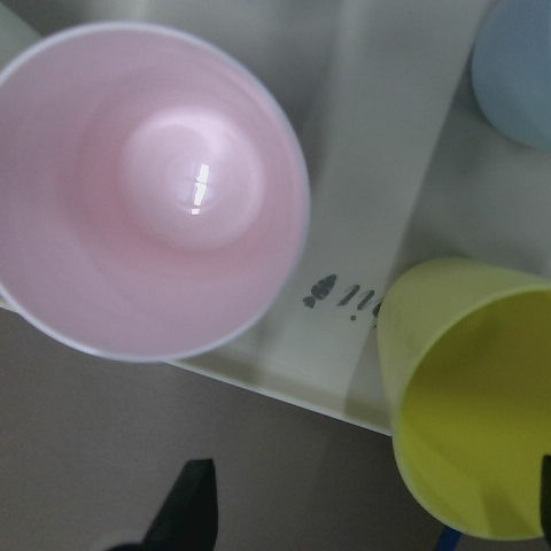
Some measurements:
1. During a left-to-right gripper sweep in the camera's view, is the IKEA cup @ (510,367) reached before or after the gripper's present spot?
[a] after
[b] before
[a]
2. Were the photo reflected across its horizontal midline, where would the IKEA cup @ (510,367) end up, left or right?
[a] right
[b] left
[a]
